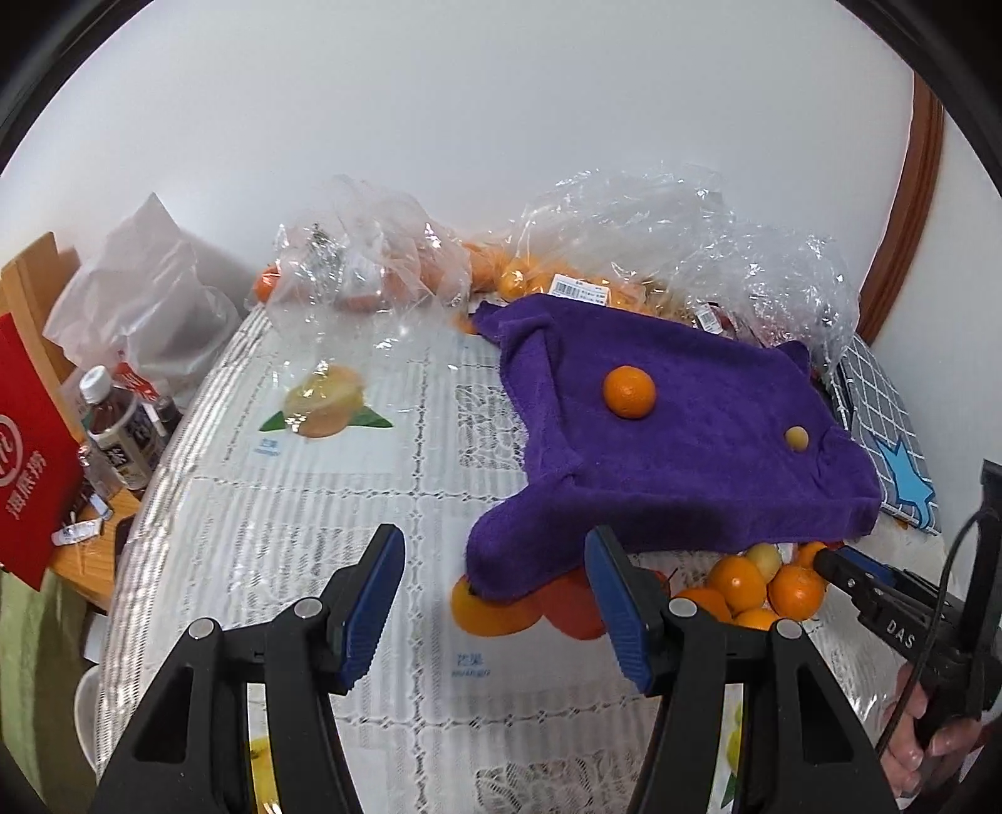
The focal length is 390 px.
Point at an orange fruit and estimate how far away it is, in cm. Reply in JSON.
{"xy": [627, 388], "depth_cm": 26.1}
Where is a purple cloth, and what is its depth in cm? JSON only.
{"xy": [704, 473], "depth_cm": 25.1}
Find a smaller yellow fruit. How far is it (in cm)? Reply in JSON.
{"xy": [767, 558], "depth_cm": 18.5}
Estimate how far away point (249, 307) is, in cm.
31.4
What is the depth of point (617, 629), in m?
0.082
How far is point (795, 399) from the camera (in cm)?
33.3
